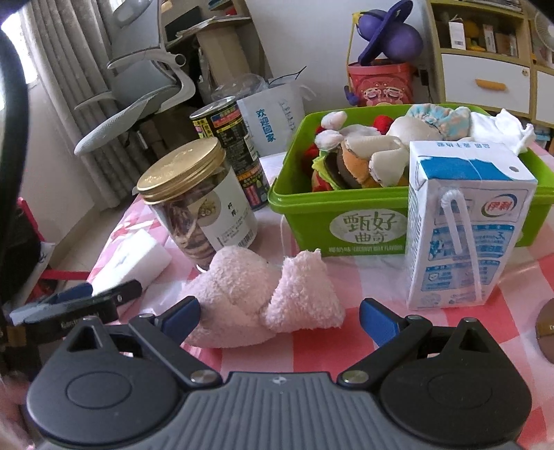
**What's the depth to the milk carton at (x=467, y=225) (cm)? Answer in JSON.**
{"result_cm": 10.0}

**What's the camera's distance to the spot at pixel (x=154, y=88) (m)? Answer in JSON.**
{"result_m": 0.885}

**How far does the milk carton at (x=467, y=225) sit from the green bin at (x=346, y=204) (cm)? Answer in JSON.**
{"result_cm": 8.0}

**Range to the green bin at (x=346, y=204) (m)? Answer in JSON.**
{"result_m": 0.164}

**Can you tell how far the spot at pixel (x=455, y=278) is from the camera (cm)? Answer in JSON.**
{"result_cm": 12.6}

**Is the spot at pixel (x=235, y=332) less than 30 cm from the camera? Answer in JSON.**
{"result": true}

